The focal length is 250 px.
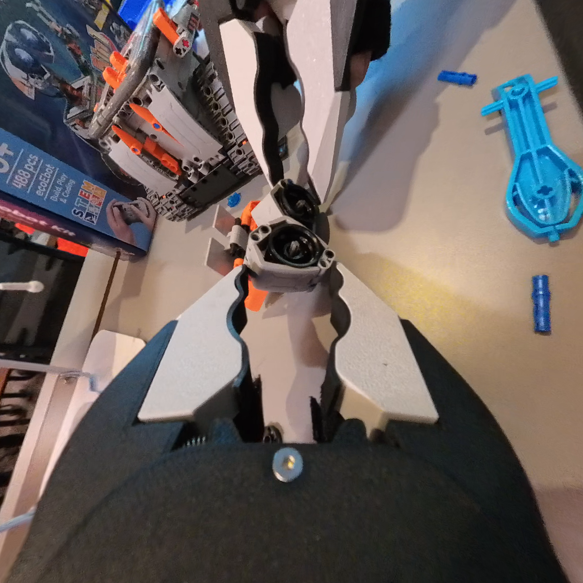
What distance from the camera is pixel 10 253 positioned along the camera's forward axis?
1.027 meters

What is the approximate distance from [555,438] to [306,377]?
4.37 inches

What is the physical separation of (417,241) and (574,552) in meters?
0.134

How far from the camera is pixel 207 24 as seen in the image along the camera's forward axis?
145 mm

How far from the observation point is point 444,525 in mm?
42

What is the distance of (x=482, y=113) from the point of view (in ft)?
0.431

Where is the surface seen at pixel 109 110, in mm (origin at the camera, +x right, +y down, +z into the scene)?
(-134, -133, 183)

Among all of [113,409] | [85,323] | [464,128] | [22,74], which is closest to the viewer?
[113,409]

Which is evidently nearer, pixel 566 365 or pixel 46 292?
pixel 566 365

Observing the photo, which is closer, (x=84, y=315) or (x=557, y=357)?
(x=557, y=357)

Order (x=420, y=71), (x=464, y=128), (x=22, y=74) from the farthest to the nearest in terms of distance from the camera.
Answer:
1. (x=22, y=74)
2. (x=420, y=71)
3. (x=464, y=128)

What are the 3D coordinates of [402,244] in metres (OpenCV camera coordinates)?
(0.066, -0.028, 0.149)

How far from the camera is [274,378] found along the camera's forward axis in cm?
17.3

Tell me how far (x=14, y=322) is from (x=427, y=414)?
4.967 feet

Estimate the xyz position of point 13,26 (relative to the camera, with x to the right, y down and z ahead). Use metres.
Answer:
(-0.282, -0.268, 0.251)

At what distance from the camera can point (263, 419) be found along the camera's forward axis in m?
0.167

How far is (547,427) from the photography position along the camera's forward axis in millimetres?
96

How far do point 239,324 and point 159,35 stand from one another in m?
0.227

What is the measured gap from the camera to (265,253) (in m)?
0.139

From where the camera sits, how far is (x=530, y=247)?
0.114 metres

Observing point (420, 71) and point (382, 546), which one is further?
point (420, 71)

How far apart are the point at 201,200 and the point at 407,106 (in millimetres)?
203

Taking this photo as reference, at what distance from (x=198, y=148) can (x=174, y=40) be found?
7.0cm
